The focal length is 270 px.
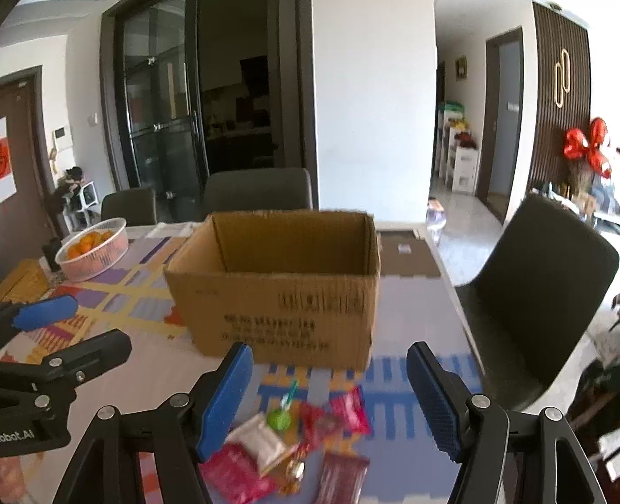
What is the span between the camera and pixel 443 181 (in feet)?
11.931

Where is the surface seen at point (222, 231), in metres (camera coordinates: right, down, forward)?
(-0.133, -0.031, 0.403)

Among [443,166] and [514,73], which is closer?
[514,73]

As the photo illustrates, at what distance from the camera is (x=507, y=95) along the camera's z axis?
224.4 cm

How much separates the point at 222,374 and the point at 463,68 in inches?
176.96

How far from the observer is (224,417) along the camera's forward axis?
0.078 meters

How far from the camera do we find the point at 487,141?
2.688 meters

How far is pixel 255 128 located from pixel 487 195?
10.401ft

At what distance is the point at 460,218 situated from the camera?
98.91 inches

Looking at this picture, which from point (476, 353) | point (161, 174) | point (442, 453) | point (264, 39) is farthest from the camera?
point (264, 39)

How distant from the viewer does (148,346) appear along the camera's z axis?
36.7 cm

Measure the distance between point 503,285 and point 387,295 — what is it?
17.39 inches

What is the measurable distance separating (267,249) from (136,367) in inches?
10.95

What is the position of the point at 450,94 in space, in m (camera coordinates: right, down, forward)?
(2.221, -2.631, 3.528)

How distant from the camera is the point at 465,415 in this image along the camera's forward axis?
6.0 centimetres

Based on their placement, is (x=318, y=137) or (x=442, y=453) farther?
(x=318, y=137)

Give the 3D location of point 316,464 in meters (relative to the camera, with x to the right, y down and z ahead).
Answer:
(0.002, 0.213, 0.217)

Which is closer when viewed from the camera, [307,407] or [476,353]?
[307,407]

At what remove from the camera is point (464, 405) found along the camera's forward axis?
0.208 feet

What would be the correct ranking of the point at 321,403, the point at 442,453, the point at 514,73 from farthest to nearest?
the point at 514,73 > the point at 321,403 > the point at 442,453

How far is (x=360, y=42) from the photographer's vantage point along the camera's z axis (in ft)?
3.396

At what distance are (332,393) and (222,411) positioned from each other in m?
0.250

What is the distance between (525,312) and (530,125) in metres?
2.154
